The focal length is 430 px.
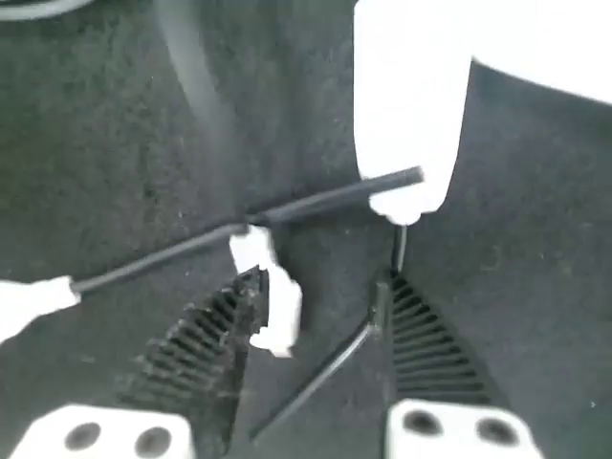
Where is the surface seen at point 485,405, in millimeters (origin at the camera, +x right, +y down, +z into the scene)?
(34, 34, 81)

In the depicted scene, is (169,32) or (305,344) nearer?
(169,32)

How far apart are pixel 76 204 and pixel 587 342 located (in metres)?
0.186

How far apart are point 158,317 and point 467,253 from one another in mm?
112

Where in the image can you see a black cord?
(239, 229)

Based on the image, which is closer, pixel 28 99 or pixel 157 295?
pixel 28 99

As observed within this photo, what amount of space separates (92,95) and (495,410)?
12.8cm

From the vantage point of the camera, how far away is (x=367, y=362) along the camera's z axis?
168mm

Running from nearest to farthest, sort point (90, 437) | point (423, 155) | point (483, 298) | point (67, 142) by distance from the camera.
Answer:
point (90, 437) < point (423, 155) < point (67, 142) < point (483, 298)

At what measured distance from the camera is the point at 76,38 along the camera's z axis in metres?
0.120

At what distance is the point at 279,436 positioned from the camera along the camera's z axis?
7.36 inches

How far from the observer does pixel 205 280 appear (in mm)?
153

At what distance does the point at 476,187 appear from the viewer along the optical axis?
0.135 m

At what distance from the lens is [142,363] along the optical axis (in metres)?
0.092

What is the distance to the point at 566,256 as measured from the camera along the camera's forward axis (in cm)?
14.5

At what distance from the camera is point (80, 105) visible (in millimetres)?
128

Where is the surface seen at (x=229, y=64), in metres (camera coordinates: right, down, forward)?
(-0.020, -0.044, 0.121)

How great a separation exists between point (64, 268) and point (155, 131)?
6.3 cm
